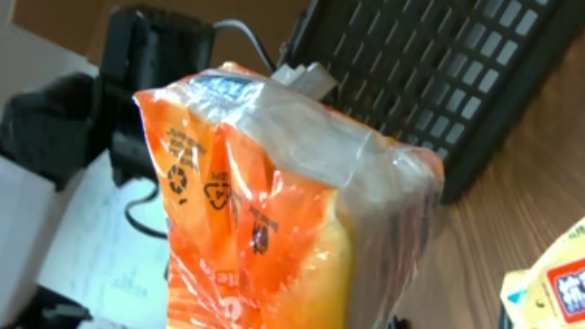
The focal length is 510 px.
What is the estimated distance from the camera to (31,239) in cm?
40.7

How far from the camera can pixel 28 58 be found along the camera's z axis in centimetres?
257.7

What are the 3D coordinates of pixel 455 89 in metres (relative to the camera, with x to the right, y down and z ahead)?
(0.190, -0.086, 0.582)

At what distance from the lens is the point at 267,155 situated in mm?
79

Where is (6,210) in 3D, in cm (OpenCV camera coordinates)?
(-22.0, 3.6, 39.7)

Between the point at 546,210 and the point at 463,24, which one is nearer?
the point at 546,210

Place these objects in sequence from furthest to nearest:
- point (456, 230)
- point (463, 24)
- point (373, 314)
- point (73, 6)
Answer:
1. point (73, 6)
2. point (456, 230)
3. point (463, 24)
4. point (373, 314)

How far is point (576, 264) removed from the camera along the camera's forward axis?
0.34 meters

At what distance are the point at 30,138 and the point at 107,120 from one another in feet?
0.18

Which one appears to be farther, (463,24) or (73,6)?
(73,6)

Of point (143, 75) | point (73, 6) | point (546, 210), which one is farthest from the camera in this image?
point (73, 6)

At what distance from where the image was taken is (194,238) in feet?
0.32

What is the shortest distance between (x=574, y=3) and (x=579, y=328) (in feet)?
1.22

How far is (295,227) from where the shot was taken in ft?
0.23

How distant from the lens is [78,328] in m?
0.49

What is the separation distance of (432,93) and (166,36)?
34.0 centimetres

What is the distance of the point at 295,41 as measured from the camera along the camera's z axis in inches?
21.76

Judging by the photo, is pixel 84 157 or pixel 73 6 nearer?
pixel 84 157

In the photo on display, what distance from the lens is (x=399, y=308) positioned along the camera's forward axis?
0.66 metres

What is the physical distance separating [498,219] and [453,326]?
12.4 cm

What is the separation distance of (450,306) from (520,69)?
0.28 m

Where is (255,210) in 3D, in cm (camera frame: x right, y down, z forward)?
(-0.6, 0.7, 7.8)

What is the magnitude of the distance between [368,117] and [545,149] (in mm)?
196
